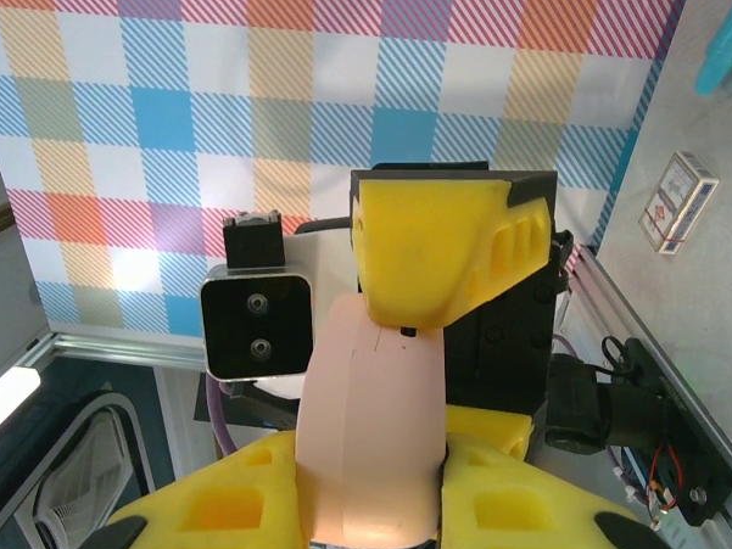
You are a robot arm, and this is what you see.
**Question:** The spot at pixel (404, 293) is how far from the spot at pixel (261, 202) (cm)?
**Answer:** Looks like 68.2 centimeters.

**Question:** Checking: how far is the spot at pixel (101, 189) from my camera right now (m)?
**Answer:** It's 0.761 meters away.

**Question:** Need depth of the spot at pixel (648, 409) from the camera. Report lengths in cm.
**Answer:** 46.2 centimeters or so.

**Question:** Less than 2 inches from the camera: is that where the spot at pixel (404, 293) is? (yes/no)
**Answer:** No.

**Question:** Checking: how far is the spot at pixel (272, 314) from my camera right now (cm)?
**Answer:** 17.9 centimeters from the camera.

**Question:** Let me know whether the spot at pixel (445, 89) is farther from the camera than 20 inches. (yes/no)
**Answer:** Yes.

